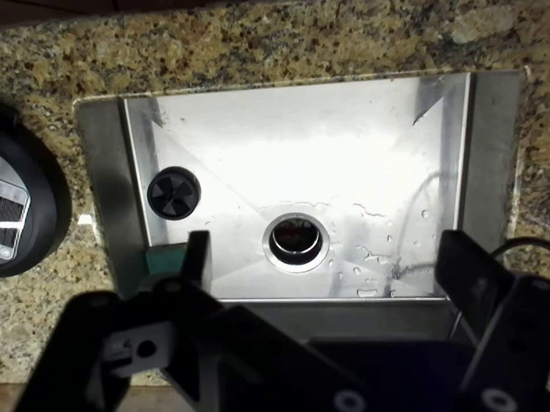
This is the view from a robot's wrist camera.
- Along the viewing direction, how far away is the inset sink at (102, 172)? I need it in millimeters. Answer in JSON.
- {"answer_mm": 577}
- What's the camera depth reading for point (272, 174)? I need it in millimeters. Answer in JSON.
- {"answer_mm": 681}
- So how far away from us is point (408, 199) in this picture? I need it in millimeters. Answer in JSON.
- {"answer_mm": 681}
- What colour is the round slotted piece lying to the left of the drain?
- Black
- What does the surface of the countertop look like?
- It has a speckled, granite-like pattern.
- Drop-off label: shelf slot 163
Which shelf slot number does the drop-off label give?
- The label gives shelf slot 163.
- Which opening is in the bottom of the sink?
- A round drain
